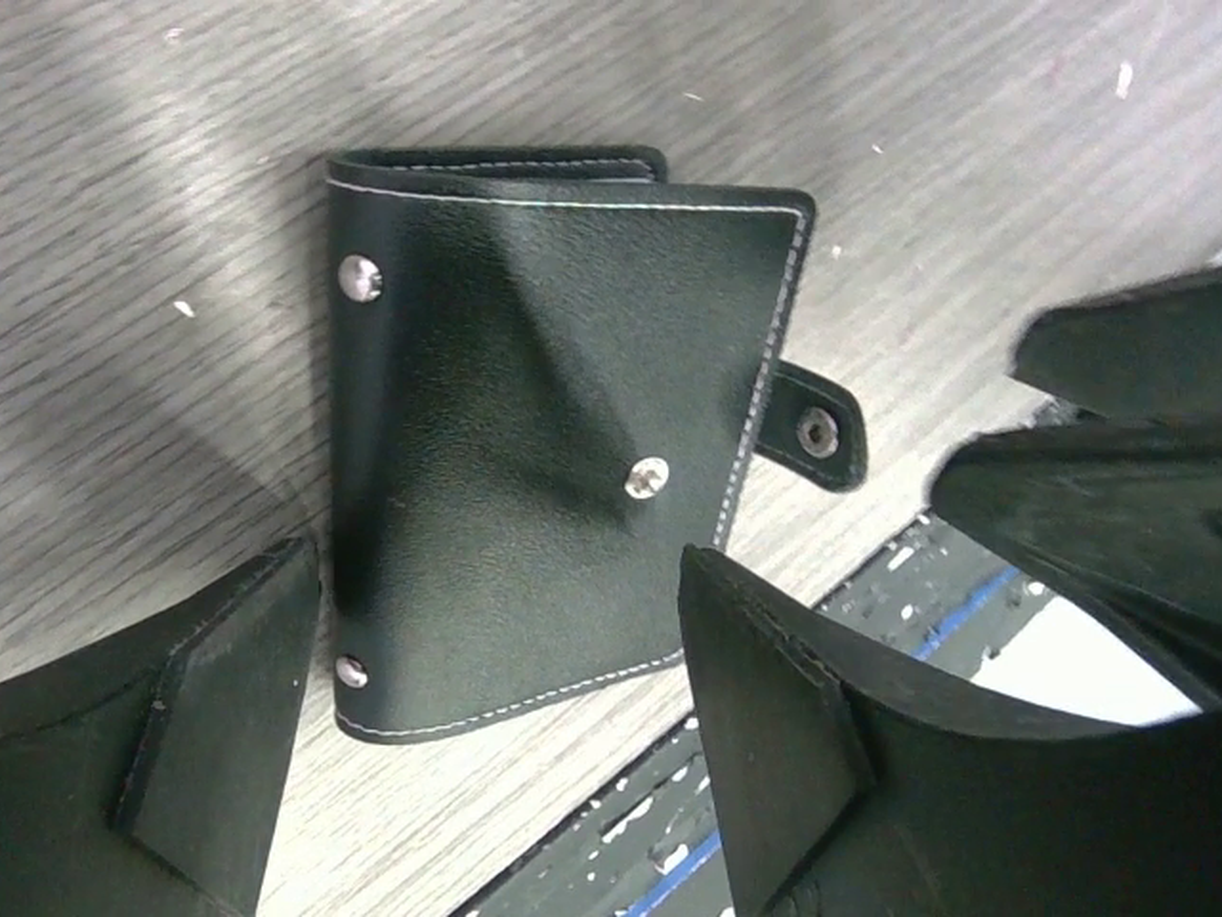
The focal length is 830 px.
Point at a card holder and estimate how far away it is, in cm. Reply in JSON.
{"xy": [562, 291], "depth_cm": 12.8}
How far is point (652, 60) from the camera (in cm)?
14.8
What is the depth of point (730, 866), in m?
0.118
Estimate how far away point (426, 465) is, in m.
0.134
